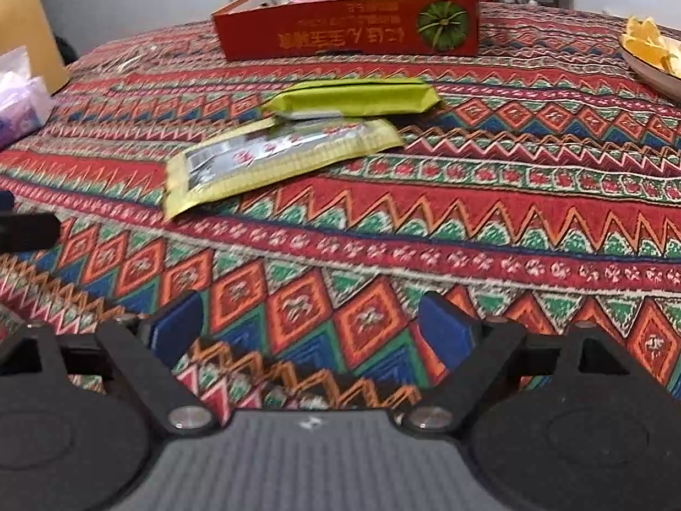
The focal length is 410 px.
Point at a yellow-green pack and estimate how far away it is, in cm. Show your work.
Location: (337, 97)
Opposite edges: (268, 101), (437, 94)
Span in the image = sqrt((437 - 268)**2 + (101 - 94)**2) = 169 px
Actual span ~ 13.5 cm
Distance from the camera = focal length * actual span / span in the image = 410 * 13.5 / 169 = 32.8 cm
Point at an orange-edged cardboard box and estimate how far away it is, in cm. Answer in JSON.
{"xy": [395, 25], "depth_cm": 41.4}
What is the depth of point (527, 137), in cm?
27.5
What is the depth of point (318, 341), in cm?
18.0
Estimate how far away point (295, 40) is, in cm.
46.7
